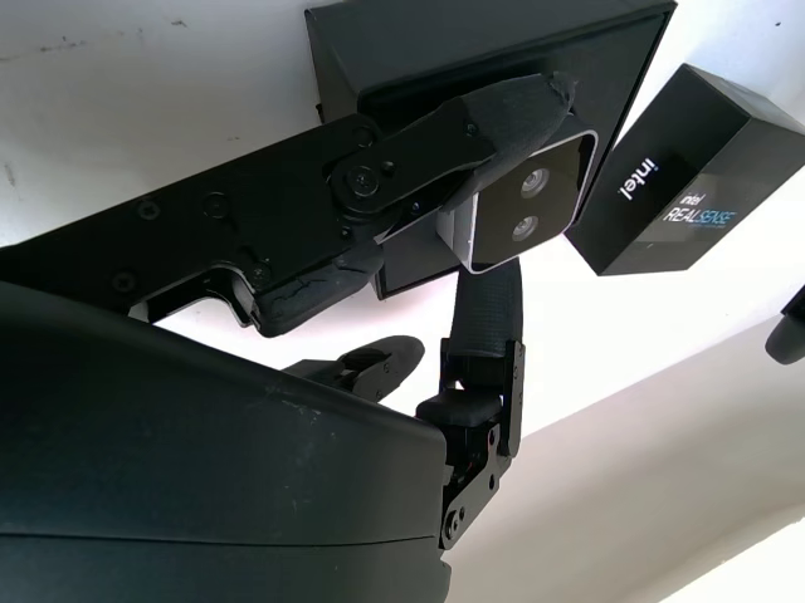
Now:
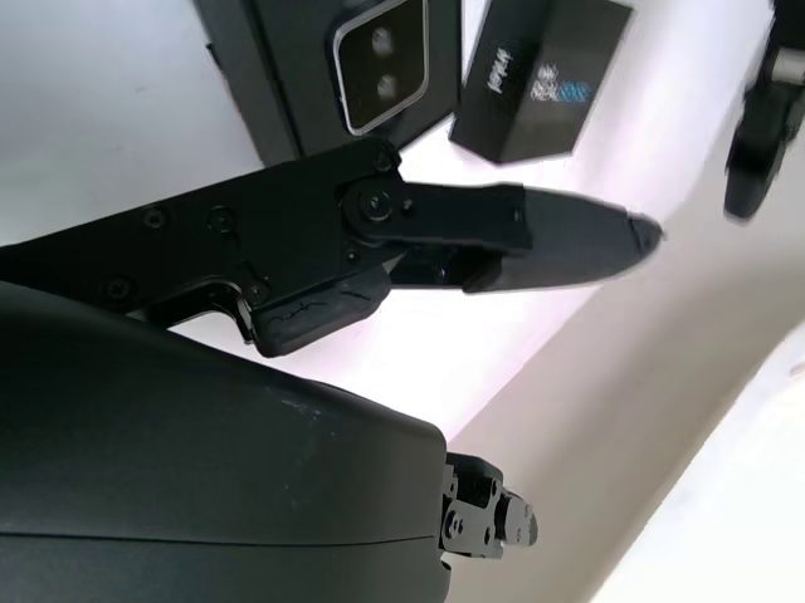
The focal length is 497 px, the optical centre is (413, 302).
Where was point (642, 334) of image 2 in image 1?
[693, 426]
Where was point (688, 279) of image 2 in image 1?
[766, 386]
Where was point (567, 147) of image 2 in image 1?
[685, 266]
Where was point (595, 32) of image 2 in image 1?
[768, 164]
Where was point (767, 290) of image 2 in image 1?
out of view
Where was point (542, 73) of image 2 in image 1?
[687, 199]
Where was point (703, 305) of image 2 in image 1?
[772, 419]
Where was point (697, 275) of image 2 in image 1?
[778, 386]
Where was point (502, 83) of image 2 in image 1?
[635, 190]
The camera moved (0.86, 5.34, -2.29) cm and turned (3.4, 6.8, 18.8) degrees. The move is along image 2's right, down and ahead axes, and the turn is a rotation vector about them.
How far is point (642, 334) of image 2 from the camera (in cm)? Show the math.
Same point in image 1: (693, 426)
Lens distortion: small
Without the rotation = (693, 426) rotated by (-3.4, -6.8, -18.8) degrees = (651, 365)
Shift in y = 365 − 334 = 31 px
Pixels from centre = 365 − 302 = 63 px
Depth = (focal length × move down − pixels from centre × move ahead) / shift = (497 × 5.34 − 63 × (-2.29)) / 31 = (2653.98 − (-144.27)) / 31 = 2798.25 / 31 = 90.3 cm
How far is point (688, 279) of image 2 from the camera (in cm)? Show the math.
Same point in image 1: (766, 386)
Lens distortion: small
Without the rotation = (766, 386) rotated by (-3.4, -6.8, -18.8) degrees = (698, 307)
Shift in y = 307 − 279 = 28 px
Pixels from centre = 307 − 302 = 5 px
Depth = (focal length × move down − pixels from centre × move ahead) / shift = (497 × 5.34 − 5 × (-2.29)) / 28 = (2653.98 − (-11.45)) / 28 = 2665.43 / 28 = 95.2 cm
